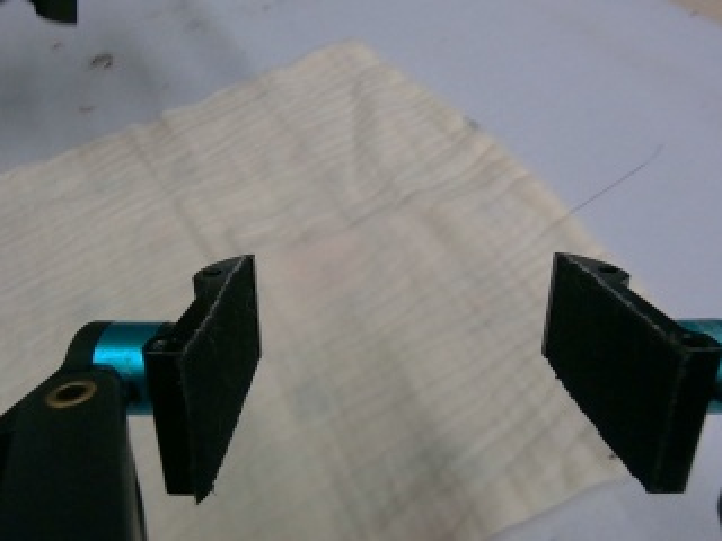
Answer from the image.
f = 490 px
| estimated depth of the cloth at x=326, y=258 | 231 mm |
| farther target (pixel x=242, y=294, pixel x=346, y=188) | pixel x=346, y=188 |
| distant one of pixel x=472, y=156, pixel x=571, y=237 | pixel x=472, y=156 |
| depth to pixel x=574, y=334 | 96 mm |
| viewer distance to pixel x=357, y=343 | 204 mm |
